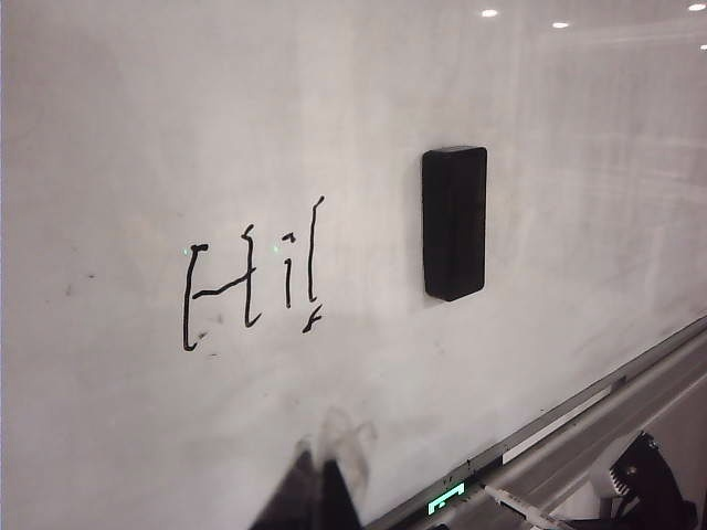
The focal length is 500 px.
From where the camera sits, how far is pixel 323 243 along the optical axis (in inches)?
14.13

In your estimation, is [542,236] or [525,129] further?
[542,236]

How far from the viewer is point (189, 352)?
314 mm

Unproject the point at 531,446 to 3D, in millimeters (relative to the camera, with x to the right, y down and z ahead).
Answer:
(204, 218, 610)

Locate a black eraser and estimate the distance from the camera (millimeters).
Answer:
(453, 221), 404 millimeters

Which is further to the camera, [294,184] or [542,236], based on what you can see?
[542,236]

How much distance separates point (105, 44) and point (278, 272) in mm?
162

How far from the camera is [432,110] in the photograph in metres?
0.397

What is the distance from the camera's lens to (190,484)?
33.5 cm

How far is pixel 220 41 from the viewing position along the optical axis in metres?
0.286

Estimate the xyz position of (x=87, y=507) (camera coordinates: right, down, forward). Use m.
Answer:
(-0.162, 0.142, 0.296)

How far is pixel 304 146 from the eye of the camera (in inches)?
13.10

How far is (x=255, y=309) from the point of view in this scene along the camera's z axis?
0.336m

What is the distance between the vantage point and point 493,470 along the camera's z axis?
561 mm

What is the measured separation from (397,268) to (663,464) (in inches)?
9.98

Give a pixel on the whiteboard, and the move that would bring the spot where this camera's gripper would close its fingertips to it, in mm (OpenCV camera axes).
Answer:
(134, 133), offset (-112, -109, 173)

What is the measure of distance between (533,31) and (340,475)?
423mm

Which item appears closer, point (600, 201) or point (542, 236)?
point (542, 236)

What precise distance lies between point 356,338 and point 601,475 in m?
0.213
